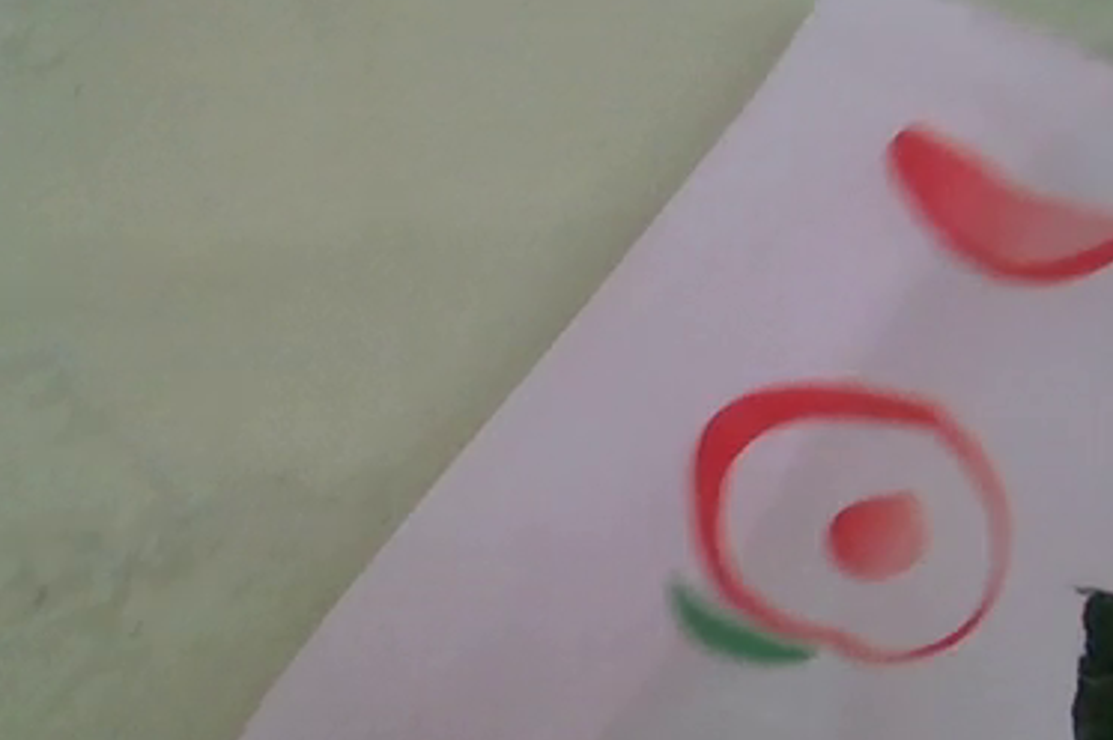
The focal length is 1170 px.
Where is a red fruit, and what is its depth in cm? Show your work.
Pixel: (1030, 237)
Endpoints: (894, 172), (1105, 265)
Apparent span = sqrt((1105 - 894)^2 + (265 - 172)^2) = 231 px
Actual span: about 5.4 cm
Depth = focal length * actual span / apparent span = 1170 * 5.4 / 231 = 27.4 cm
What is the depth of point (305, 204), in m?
0.344
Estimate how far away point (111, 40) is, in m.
0.414
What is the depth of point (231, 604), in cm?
25.5
